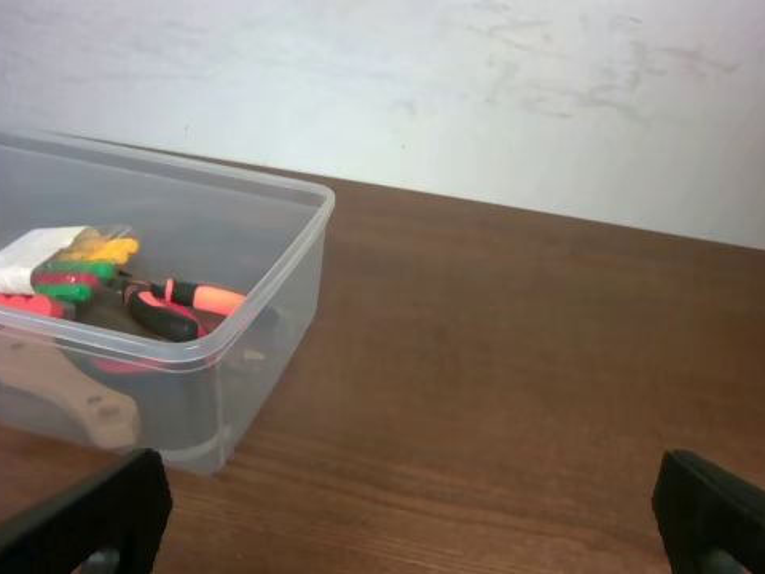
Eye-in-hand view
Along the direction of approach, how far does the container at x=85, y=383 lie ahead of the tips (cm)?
Around 12.3 cm forward.

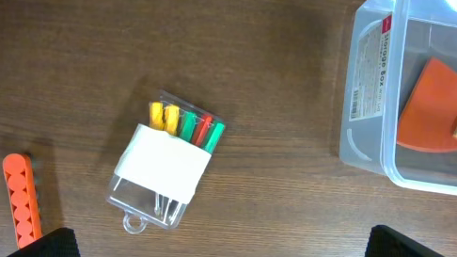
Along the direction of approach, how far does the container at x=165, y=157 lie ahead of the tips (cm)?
Around 15.9 cm forward.

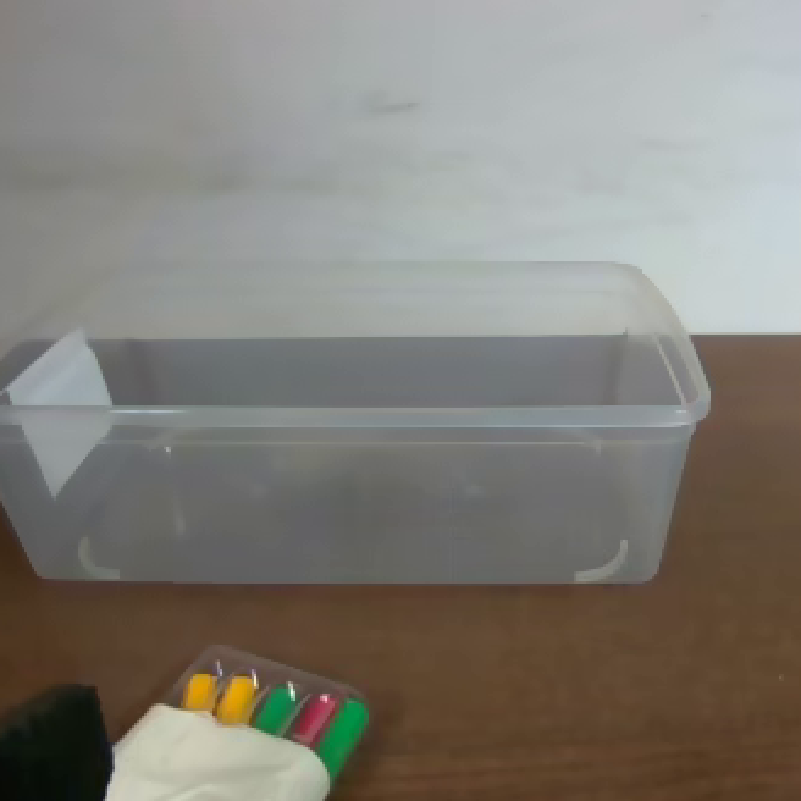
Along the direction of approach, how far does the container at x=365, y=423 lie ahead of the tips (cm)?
Around 21.6 cm forward.

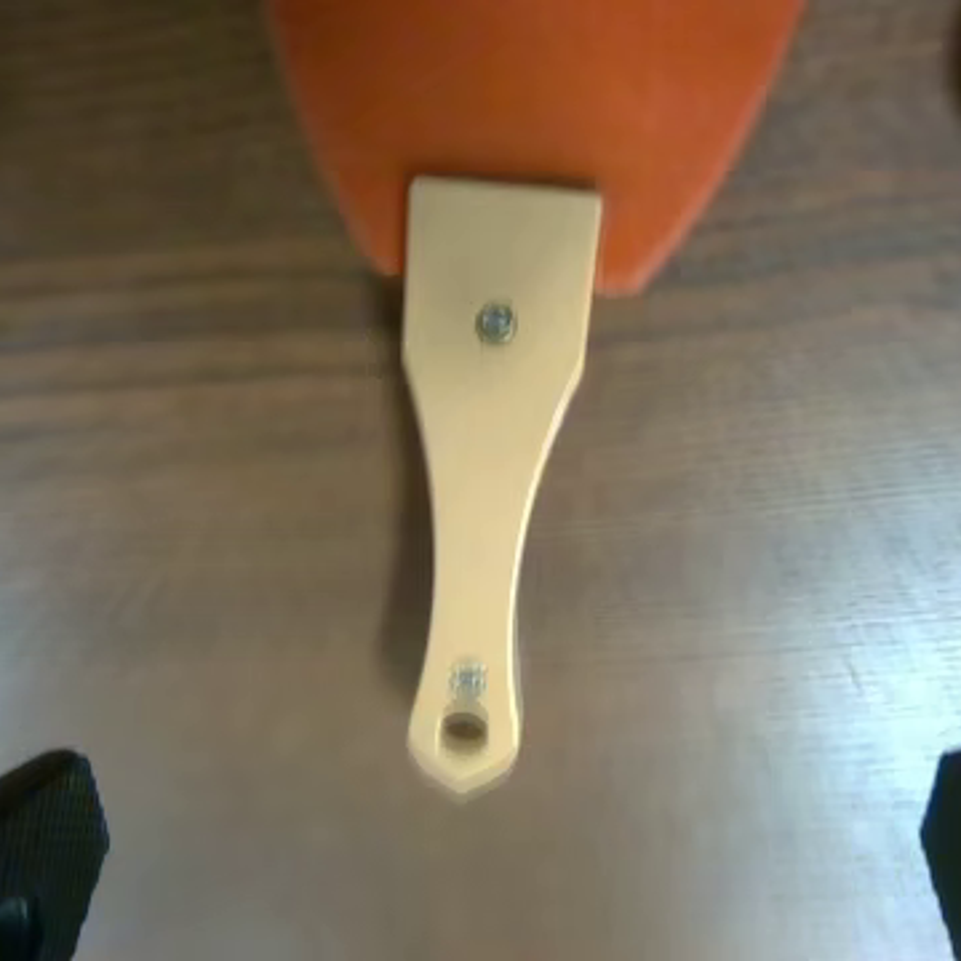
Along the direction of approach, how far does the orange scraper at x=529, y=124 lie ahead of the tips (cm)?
Around 9.4 cm forward.

